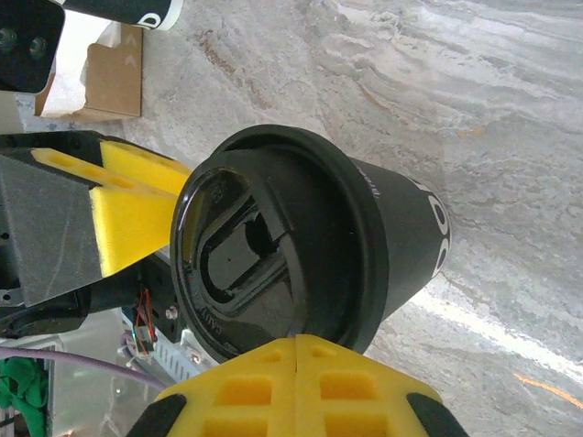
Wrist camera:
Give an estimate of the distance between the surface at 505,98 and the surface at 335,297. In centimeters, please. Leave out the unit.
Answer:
13.6
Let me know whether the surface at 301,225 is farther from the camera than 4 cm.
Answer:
Yes
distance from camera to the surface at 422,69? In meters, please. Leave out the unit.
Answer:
0.190
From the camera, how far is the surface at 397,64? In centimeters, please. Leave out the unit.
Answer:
19.9
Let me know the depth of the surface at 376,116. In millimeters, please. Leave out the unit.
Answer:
210
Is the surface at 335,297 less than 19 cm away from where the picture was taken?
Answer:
Yes
